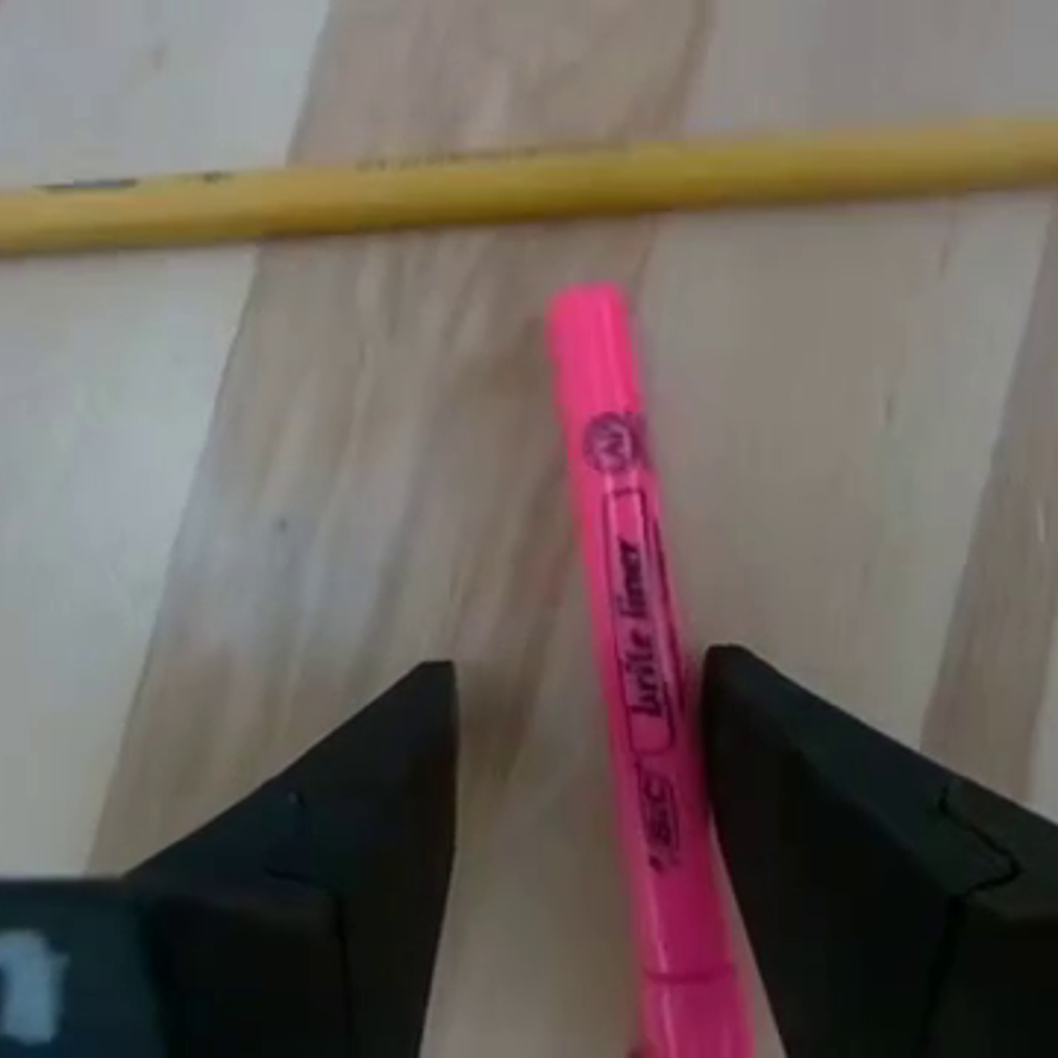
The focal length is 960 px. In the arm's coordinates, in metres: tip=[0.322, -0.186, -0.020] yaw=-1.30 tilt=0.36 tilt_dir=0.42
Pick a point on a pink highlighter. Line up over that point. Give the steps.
Pink highlighter: at (636, 656)
Where the gripper would land: (591, 705)
Offset right in the image: about 0.004 m
Offset up in the image: about 0.007 m
Image right, in the arm's axes = (cos(yaw), sin(yaw)) = (cos(-1.30), sin(-1.30)) = (0.267, -0.964)
Image up, in the arm's axes = (-sin(yaw), cos(yaw)) = (0.964, 0.267)
Move = offset right * image right + offset up * image up = 0.004 * (0.267, -0.964) + 0.007 * (0.964, 0.267) = (0.008, -0.002) m
New position = tip + move = (0.322, -0.186) + (0.008, -0.002) = (0.330, -0.188) m
Length of the move = sqrt(0.008^2 + (-0.002)^2) = 0.008 m
Lined up before the move (within 0.02 m)? 0.008 < 0.02, so yes
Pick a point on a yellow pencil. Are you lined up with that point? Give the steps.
Yellow pencil: at (506, 186)
Where the gripper would land: (591, 705)
Offset right in the image: about -0.009 m
Offset up in the image: about 0.054 m
Image right, in the arm's axes = (cos(yaw), sin(yaw)) = (cos(-1.30), sin(-1.30)) = (0.267, -0.964)
Image up, in the arm's axes = (-sin(yaw), cos(yaw)) = (0.964, 0.267)
Move = offset right * image right + offset up * image up = -0.009 * (0.267, -0.964) + 0.054 * (0.964, 0.267) = (0.050, 0.023) m
New position = tip + move = (0.322, -0.186) + (0.050, 0.023) = (0.372, -0.163) m
Length of the move = sqrt(0.050^2 + 0.023^2) = 0.055 m
Lined up (within 0.02 m)? 0.055 >= 0.02, so no
